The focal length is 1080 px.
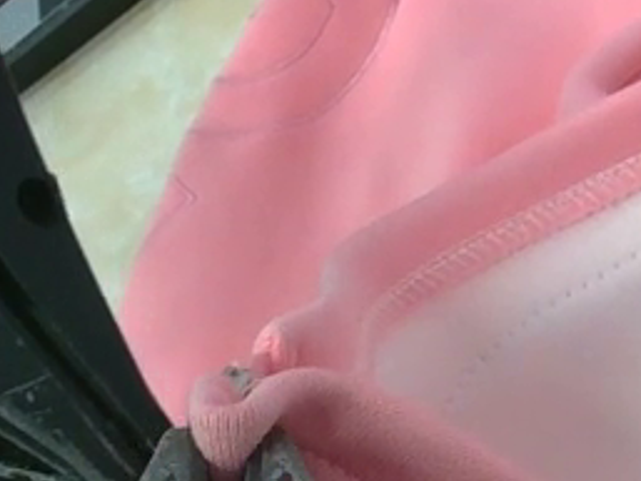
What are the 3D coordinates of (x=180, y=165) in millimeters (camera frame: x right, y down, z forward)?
(-50, -26, 383)

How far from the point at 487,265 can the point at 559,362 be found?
25 mm

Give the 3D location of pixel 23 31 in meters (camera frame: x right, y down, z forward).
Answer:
(-0.144, -0.101, 0.521)

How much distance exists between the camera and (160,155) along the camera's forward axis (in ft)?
1.473

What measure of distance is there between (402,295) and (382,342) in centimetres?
1.1

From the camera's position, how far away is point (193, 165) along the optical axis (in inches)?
15.00

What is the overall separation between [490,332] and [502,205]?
0.027m

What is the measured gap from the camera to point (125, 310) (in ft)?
1.242

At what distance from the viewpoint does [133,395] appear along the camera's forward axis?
182 millimetres

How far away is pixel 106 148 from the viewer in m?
0.474

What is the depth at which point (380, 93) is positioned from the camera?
38.0cm

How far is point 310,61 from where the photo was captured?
0.387m

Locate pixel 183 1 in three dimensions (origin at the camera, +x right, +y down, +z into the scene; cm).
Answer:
(-6.2, -10.7, 48.7)

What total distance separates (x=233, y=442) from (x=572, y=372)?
113 mm

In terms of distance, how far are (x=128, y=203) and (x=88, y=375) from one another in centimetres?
27.3

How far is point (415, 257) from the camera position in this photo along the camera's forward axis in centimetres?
22.9

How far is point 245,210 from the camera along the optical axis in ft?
1.232
